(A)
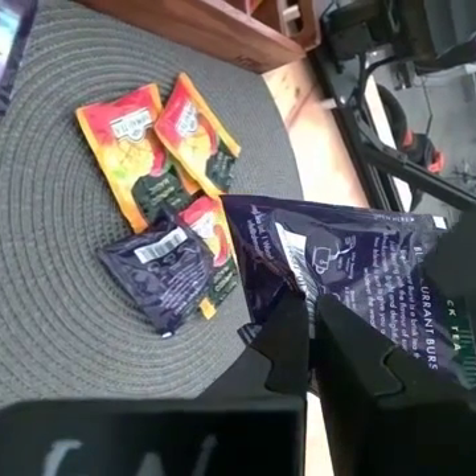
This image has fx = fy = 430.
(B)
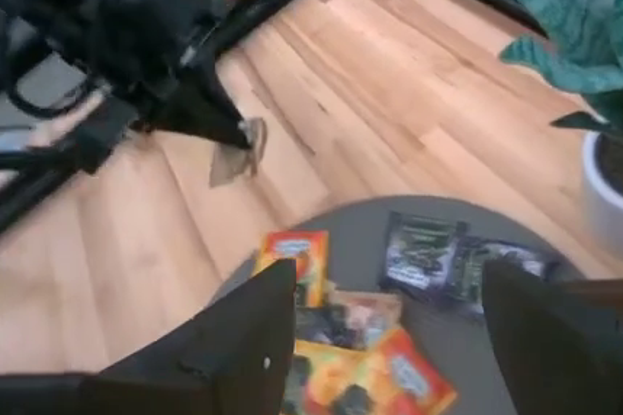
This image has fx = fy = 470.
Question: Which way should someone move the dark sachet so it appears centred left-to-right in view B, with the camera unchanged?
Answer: left

